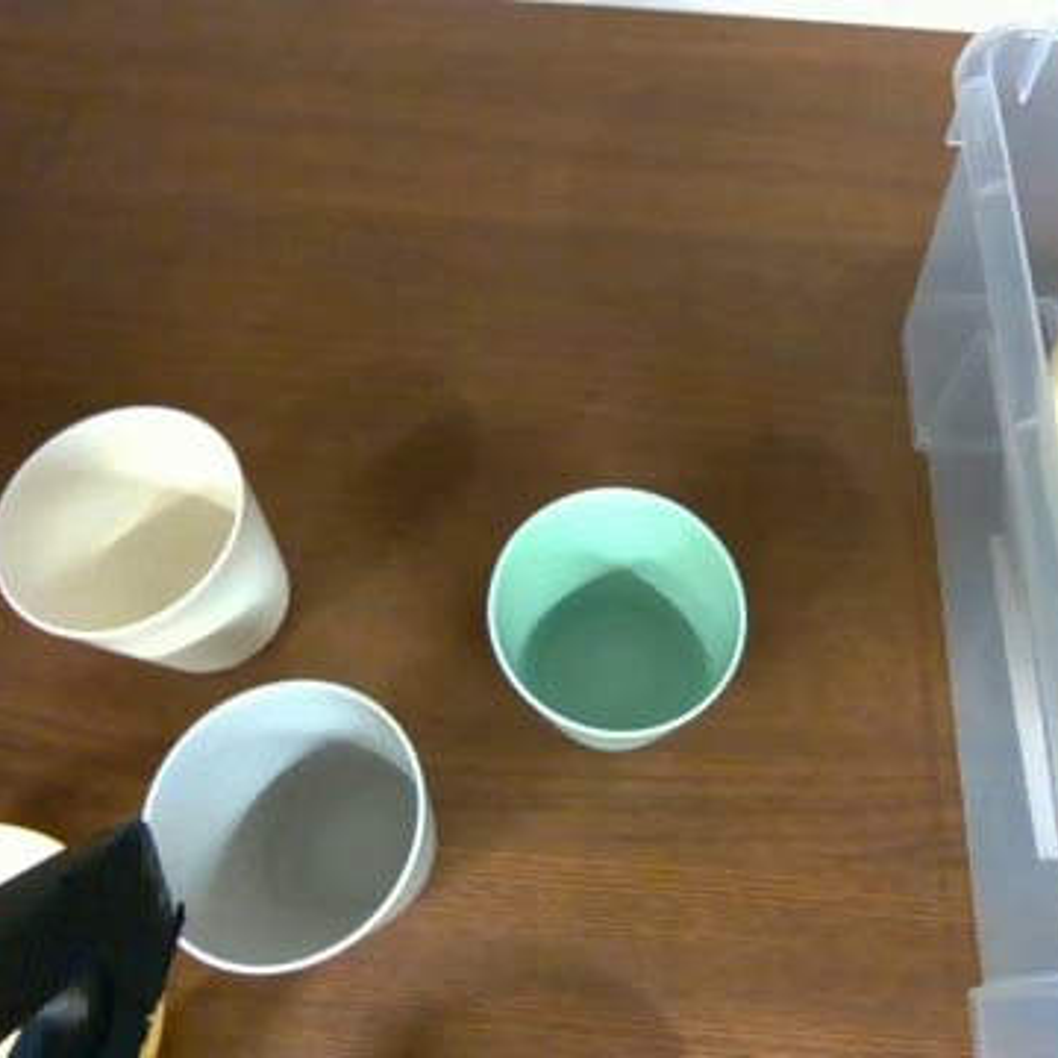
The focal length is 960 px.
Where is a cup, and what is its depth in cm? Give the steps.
Pixel: (139, 568)
Edges: (115, 651), (183, 411)
Size in the image = sqrt((183 - 115)**2 + (651 - 411)**2) = 249 px
Physical size ~ 7.8 cm
Depth = focal length * physical size / size in the image = 960 * 7.8 / 249 = 30.1 cm
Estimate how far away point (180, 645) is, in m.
0.309
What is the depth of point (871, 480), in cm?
39.7
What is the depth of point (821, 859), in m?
0.337
